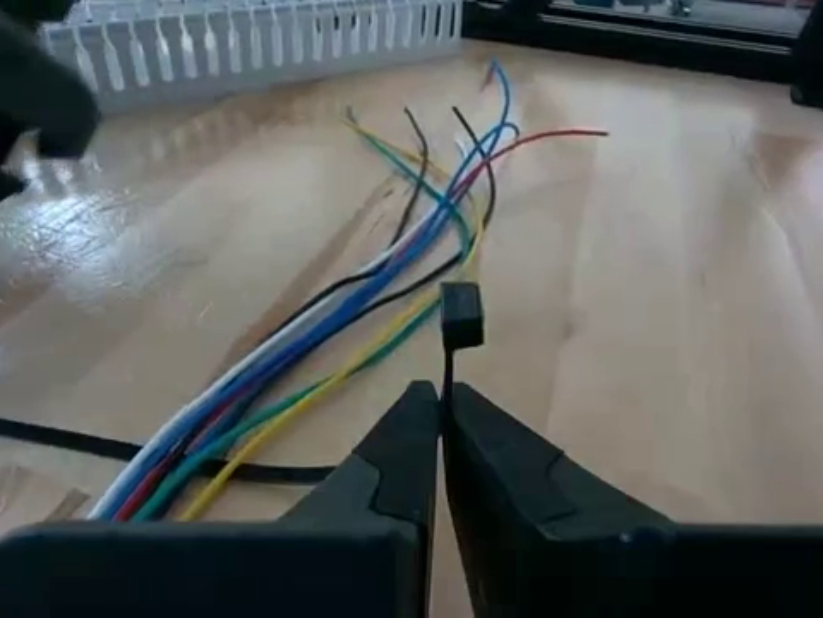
* **the strap at (x=4, y=426) position wrt fingertips:** Left 0.12 m, down 0.03 m and forward 0.04 m.
